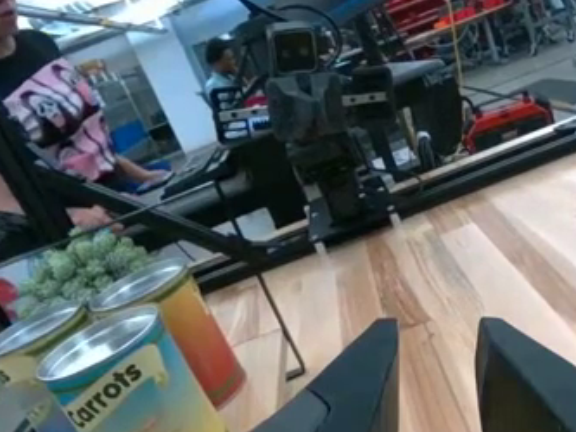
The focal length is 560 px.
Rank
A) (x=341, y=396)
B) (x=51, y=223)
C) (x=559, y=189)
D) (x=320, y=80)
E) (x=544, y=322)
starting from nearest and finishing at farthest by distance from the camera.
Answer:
(x=341, y=396) → (x=544, y=322) → (x=320, y=80) → (x=559, y=189) → (x=51, y=223)

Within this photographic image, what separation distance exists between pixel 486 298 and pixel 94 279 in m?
0.439

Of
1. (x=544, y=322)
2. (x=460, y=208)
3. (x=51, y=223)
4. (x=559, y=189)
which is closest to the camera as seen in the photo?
(x=544, y=322)

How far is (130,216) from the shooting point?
2.523ft

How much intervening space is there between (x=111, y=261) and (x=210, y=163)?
55.3 centimetres

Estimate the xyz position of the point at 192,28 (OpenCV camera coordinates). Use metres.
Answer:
(-0.805, -1.658, 5.301)

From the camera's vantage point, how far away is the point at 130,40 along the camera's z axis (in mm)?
5262

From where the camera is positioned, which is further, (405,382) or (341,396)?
(405,382)

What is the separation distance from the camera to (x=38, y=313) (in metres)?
0.436

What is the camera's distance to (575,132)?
2.490 feet

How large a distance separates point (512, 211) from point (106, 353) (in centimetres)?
48.6

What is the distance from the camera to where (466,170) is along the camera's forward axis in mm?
788

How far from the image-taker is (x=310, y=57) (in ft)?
1.998

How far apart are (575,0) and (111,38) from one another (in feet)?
13.728

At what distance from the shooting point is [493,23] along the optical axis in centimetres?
557.6

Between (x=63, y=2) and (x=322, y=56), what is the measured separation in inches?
198.87

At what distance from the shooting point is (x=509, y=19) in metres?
5.541

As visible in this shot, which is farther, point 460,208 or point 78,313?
point 460,208

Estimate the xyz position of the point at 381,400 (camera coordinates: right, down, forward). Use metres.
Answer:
(0.012, 0.024, 0.072)

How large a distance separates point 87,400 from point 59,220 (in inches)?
20.04

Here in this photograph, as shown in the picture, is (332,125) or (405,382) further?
(332,125)

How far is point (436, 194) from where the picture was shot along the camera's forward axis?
2.487ft

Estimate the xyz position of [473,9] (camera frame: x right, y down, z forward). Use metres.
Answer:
(1.842, -2.056, 5.458)
